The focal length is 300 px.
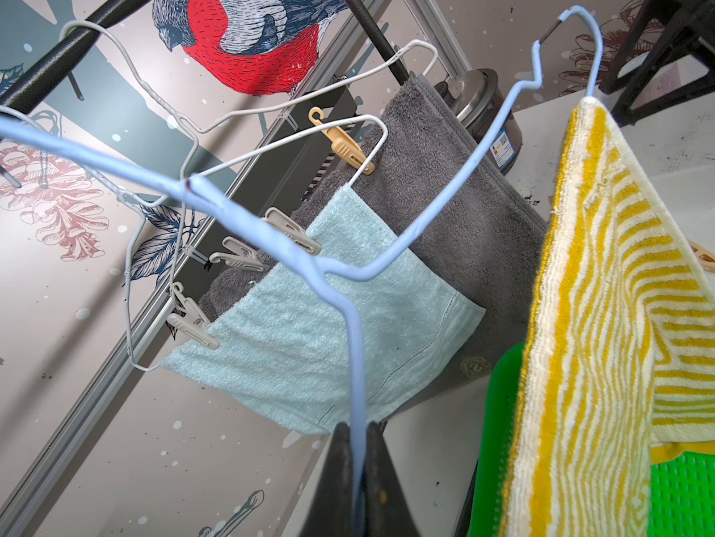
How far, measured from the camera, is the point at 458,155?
0.961 feet

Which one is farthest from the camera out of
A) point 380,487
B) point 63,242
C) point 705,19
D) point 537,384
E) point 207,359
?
point 63,242

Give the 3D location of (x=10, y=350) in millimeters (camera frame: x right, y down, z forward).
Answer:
(-475, 105, 411)

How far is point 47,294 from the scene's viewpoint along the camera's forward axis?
0.429 metres

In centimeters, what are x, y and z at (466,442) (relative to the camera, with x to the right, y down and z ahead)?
(16.2, 24.1, 45.4)

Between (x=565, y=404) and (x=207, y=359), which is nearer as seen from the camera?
(x=565, y=404)

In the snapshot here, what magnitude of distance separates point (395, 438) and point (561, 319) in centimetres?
46.8

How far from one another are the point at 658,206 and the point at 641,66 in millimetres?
151

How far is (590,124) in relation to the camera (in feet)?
0.517

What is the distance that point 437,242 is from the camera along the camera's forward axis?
0.338m

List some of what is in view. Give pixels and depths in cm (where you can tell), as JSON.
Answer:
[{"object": "light blue towel", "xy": [323, 325], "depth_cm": 33.3}, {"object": "dark grey towel", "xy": [462, 195]}, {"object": "tan clothespin", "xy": [346, 148], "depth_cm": 26.7}]

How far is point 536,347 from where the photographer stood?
0.144m

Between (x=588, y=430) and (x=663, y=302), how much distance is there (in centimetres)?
13.2

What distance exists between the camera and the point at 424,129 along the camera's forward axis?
0.890 ft

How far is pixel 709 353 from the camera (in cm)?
22.8

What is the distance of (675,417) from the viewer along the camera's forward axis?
27.9 cm

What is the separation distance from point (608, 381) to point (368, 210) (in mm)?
202
